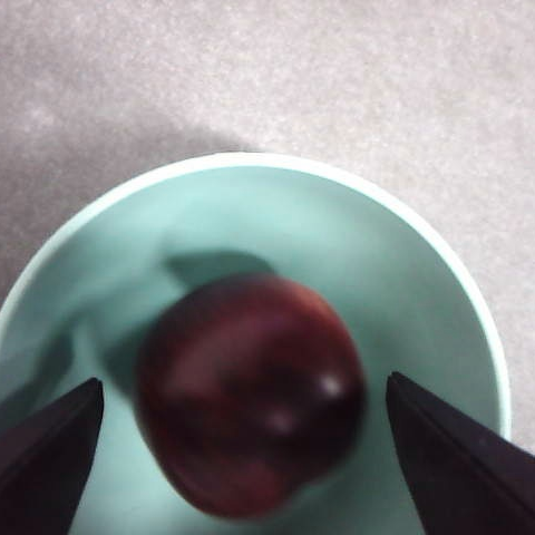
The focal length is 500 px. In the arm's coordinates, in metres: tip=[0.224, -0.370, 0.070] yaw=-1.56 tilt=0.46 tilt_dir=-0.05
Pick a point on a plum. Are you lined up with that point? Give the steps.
Plum: at (250, 395)
Going straight down, the gripper lands at: (250, 389)
Offset right in the picture ≈ 0.000 m
Offset up in the picture ≈ 0.000 m
Picture right, in the arm's axes = (cos(yaw), sin(yaw)) = (cos(-1.56), sin(-1.56)) = (0.011, -1.000)
Picture up, in the arm's axes = (-sin(yaw), cos(yaw)) = (1.000, 0.011)
Move = offset right × picture right + offset up × picture up = 0.000 × (0.011, -1.000) + 0.000 × (1.000, 0.011) = (0.000, 0.000) m
New position = tip + move = (0.224, -0.370) + (0.000, 0.000) = (0.224, -0.370) m
Length of the move = √(0.000² + 0.000²) = 0.000 m
Lined up (within 0.02 m)? 0.000 < 0.02, so yes
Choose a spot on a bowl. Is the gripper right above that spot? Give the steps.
Bowl: at (406, 290)
Going straight down, the gripper lands at: (250, 389)
Offset right in the picture ≈ 0.044 m
Offset up in the picture ≈ 0.025 m
Picture right, in the arm's axes = (cos(yaw), sin(yaw)) = (cos(-1.56), sin(-1.56)) = (0.011, -1.000)
Picture up, in the arm's axes = (-sin(yaw), cos(yaw)) = (1.000, 0.011)
Move = offset right × picture right + offset up × picture up = 0.044 × (0.011, -1.000) + 0.025 × (1.000, 0.011) = (0.025, -0.044) m
New position = tip + move = (0.224, -0.370) + (0.025, -0.044) = (0.249, -0.414) m
Length of the move = √(0.025² + (-0.044)²) = 0.051 m
Lined up (within 0.02 m)? 0.051 ≥ 0.02, so no
